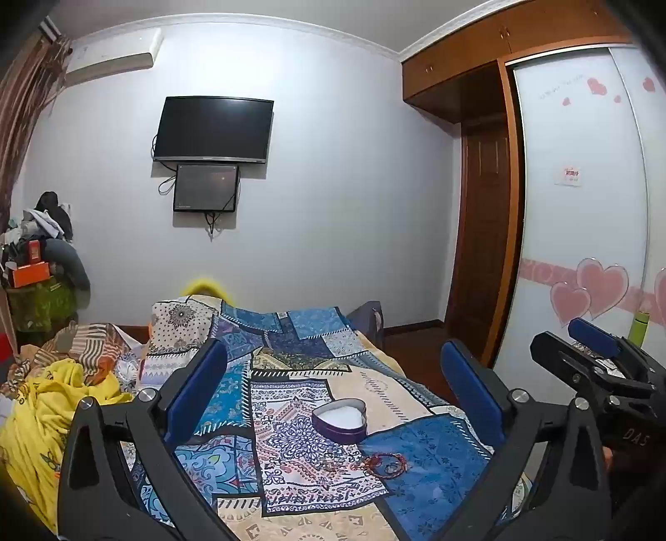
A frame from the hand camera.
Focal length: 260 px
1. What's the depth of the bed at pixel (375, 387) in this frame in feet? Digits only.
1.7
2. does the heart-shaped box at pixel (340, 418) sit closer to the lens than the spot at (366, 205) does
Write 1 for yes and 0 for no.
1
3. Is the spot at (474, 107) in excess of 2.5 ft from the lens? Write 1 for yes and 0 for no.
1
4. What is the depth value of the spot at (264, 229) in feet? Digits only.
5.2
5. Work out how far the spot at (383, 202) is from the camera's viewpoint. (in feet) Digits only.
6.2
6. Is the spot at (187, 428) out past 0.5 ft from the camera? Write 1 for yes and 0 for no.
0
